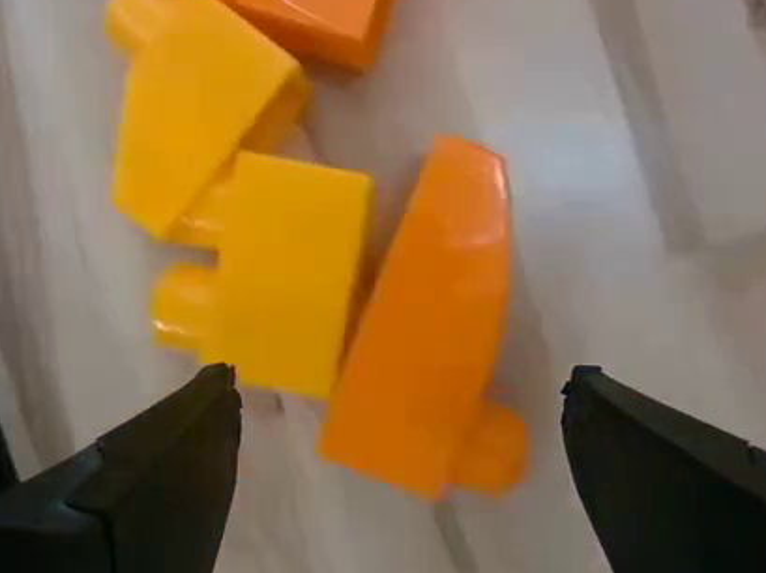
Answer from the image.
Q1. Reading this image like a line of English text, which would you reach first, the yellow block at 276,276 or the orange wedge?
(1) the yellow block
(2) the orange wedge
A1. 1

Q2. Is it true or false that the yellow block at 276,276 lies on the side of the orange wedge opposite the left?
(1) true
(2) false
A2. 2

